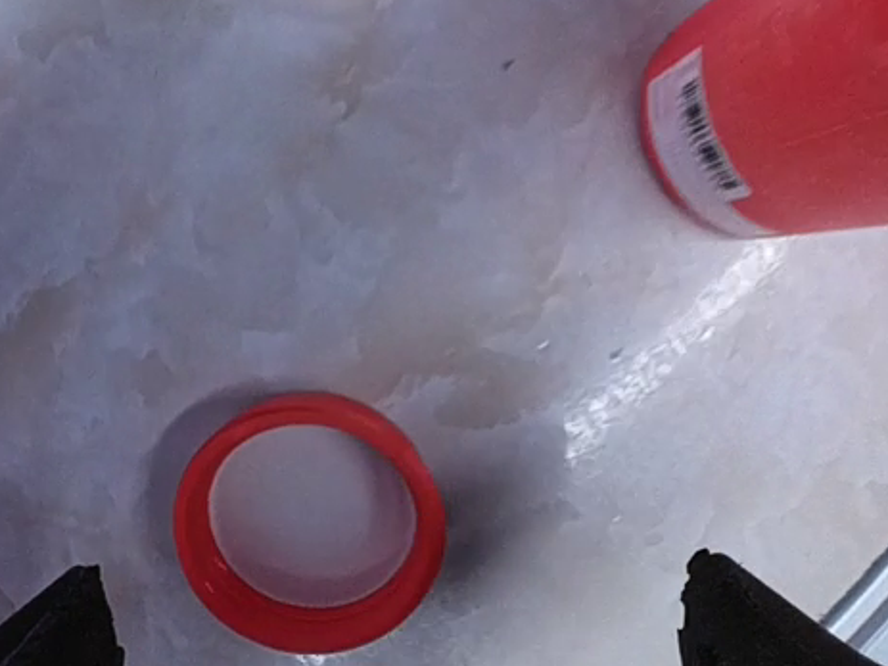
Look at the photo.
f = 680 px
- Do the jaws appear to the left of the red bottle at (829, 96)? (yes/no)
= yes
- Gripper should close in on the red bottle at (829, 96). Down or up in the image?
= up
